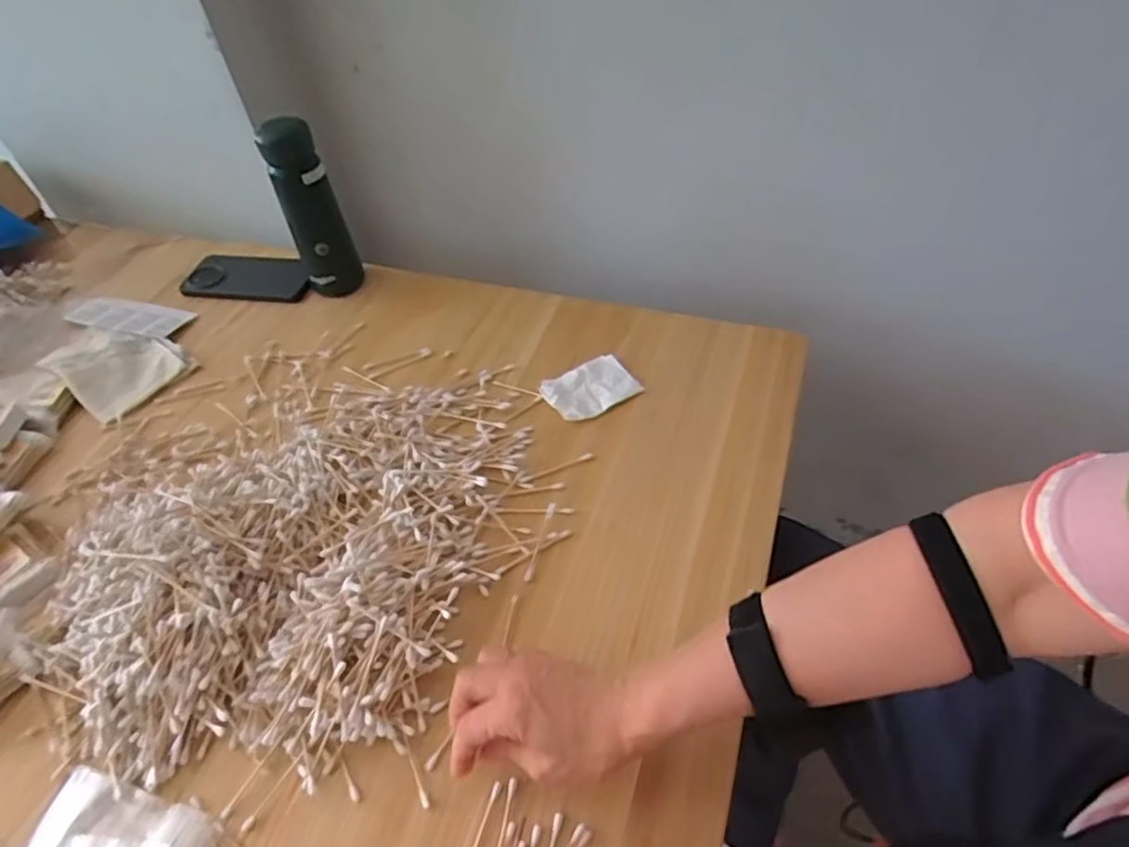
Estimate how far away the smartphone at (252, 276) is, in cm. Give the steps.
Opposite edges: (182, 281), (309, 288)
Real size across the line of sight ≈ 15.1 cm
Size in pixels = √((309 - 182)² + (288 - 281)²) = 127 px
Focal length ≈ 660 px
Depth = focal length · real size / size in pixels = 660 · 15.1 / 127 = 78.5 cm
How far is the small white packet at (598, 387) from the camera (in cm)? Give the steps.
Opposite edges: (549, 405), (629, 371)
Real size across the line of sight ≈ 8.4 cm
Size in pixels = √((629 - 549)² + (405 - 371)²) = 87 px
Depth = focal length · real size / size in pixels = 660 · 8.4 / 87 = 63.7 cm
